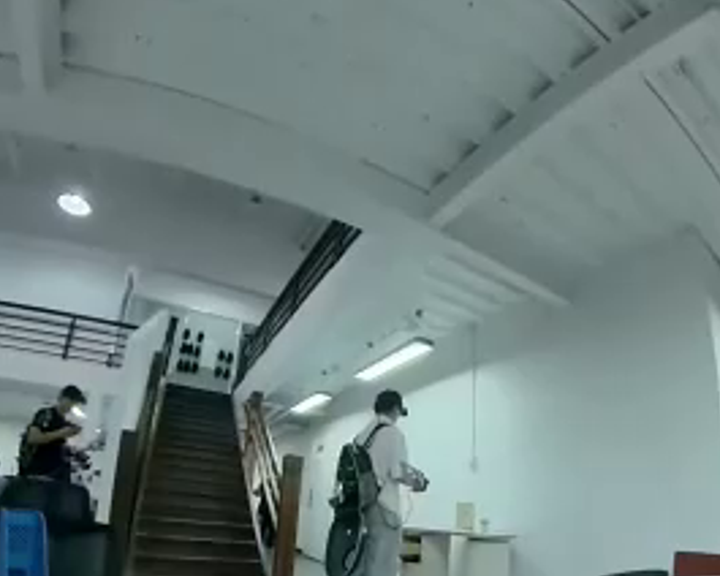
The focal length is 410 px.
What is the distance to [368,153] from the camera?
7.395ft

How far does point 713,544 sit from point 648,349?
1.173 m

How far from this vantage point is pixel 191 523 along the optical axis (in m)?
3.369

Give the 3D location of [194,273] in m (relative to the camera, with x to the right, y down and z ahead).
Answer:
(-3.031, -0.385, 7.666)

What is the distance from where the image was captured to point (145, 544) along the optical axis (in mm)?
2892

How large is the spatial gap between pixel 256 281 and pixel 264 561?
18.244 feet

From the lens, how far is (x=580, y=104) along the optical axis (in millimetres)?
1582

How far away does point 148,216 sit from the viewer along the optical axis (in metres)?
7.352

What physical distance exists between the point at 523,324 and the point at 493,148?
161.6 cm

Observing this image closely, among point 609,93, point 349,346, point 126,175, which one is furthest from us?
point 126,175

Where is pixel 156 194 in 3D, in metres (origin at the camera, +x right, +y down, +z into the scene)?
(-3.361, -1.720, 6.967)

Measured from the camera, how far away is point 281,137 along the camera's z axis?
2.142 m

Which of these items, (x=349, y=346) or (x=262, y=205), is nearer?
(x=349, y=346)

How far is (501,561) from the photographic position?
2.036m

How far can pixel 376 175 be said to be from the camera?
229.7 cm

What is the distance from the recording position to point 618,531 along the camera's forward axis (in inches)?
69.85

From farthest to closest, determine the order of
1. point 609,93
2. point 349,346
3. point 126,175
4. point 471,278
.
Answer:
1. point 126,175
2. point 349,346
3. point 471,278
4. point 609,93

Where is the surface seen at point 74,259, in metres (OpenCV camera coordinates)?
(-5.110, -0.838, 7.058)

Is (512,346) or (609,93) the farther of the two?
(512,346)

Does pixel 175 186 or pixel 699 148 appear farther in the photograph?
pixel 175 186

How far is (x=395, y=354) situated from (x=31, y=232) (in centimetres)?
729.9

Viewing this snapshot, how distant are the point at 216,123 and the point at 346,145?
0.638 meters

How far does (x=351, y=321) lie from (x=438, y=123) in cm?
204.1
